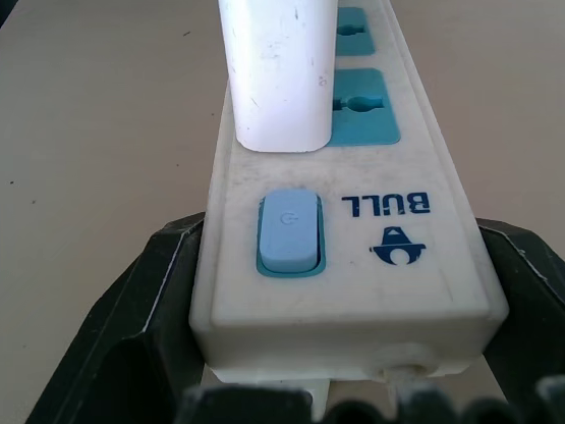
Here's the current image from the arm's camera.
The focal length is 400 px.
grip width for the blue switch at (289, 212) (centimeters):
1.1
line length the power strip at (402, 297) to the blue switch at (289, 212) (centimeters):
2.6
